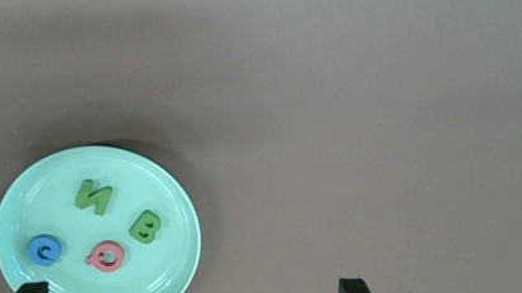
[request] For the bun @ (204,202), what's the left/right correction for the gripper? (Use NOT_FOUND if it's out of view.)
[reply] NOT_FOUND
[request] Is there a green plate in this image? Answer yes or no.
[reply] Yes.
